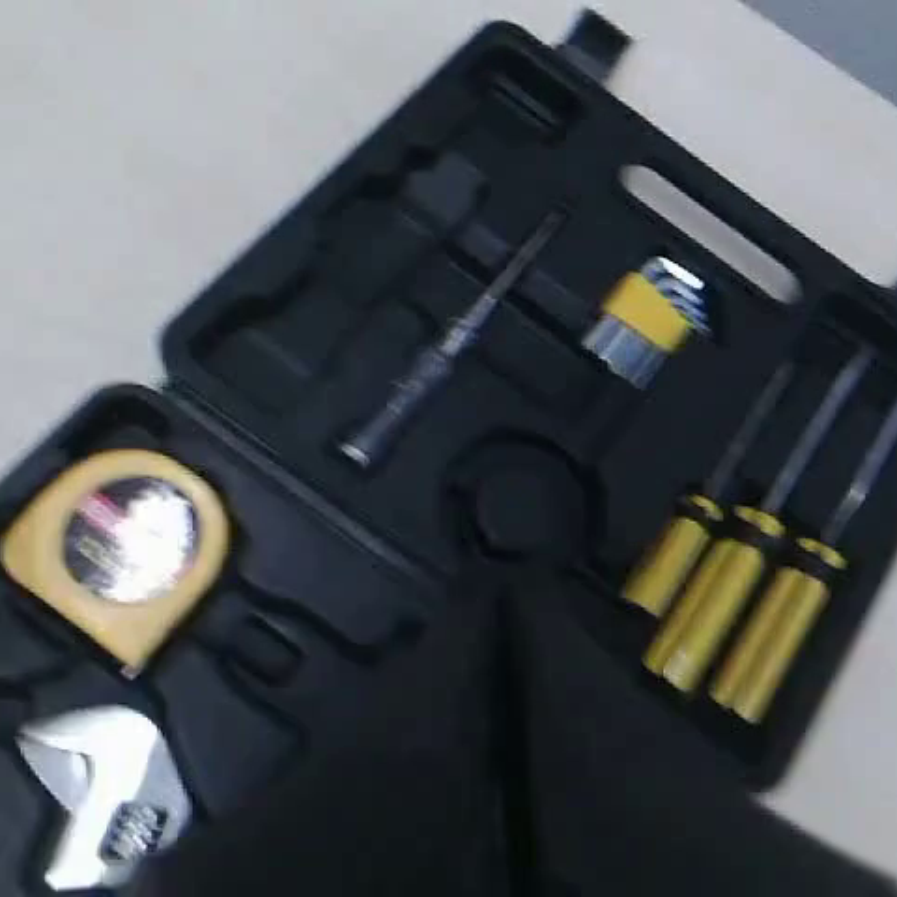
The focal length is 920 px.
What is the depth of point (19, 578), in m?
0.288
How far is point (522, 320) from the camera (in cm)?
37.5
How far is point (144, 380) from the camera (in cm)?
34.4
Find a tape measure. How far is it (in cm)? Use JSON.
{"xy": [122, 546], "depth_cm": 29.5}
